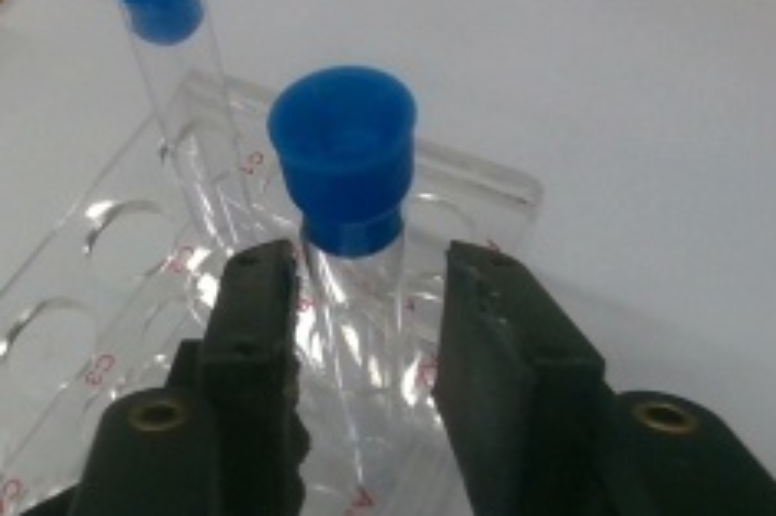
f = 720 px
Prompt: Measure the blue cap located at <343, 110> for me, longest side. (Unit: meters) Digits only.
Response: 0.02

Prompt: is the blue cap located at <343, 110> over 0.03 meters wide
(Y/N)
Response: N.

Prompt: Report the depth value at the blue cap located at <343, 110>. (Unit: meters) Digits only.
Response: 0.07

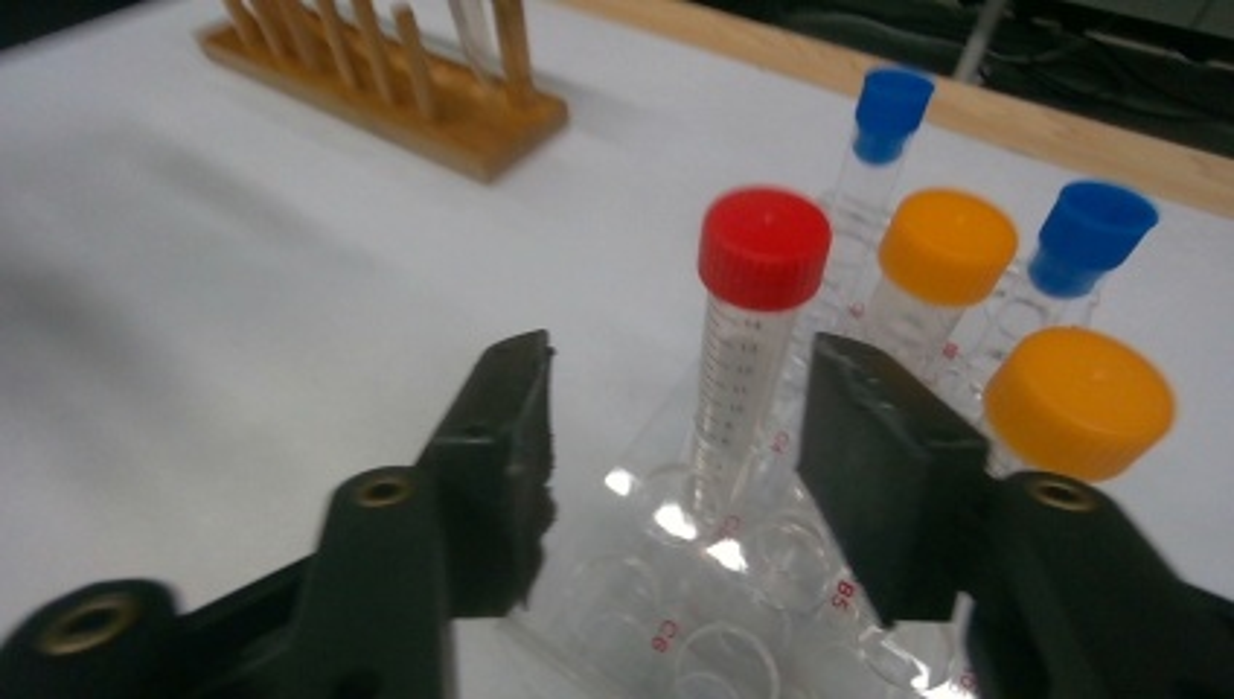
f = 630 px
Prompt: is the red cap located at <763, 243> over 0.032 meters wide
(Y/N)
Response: N.

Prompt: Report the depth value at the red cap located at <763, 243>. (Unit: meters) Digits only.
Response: 0.10

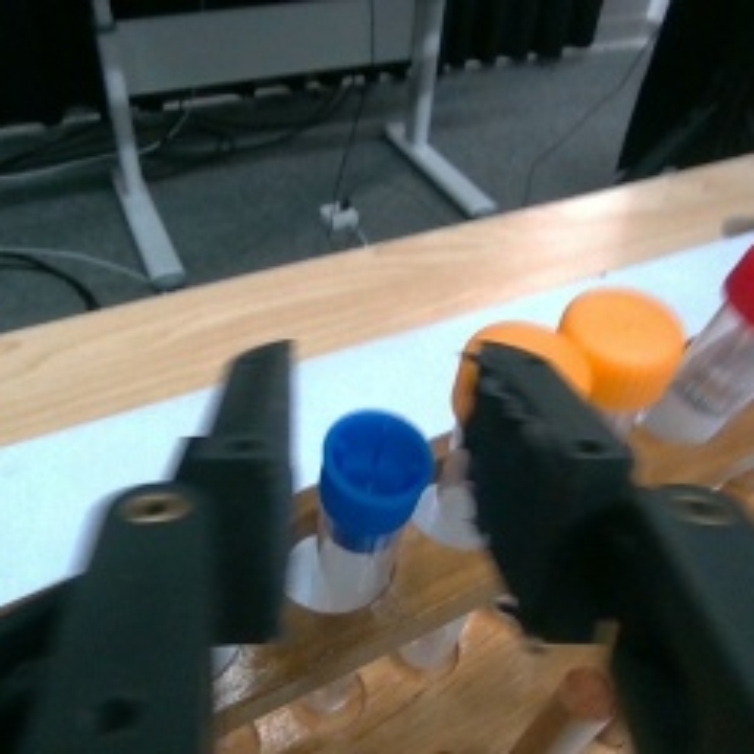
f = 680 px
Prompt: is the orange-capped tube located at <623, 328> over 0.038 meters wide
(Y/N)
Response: N.

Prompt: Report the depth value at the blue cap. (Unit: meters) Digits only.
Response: 0.09

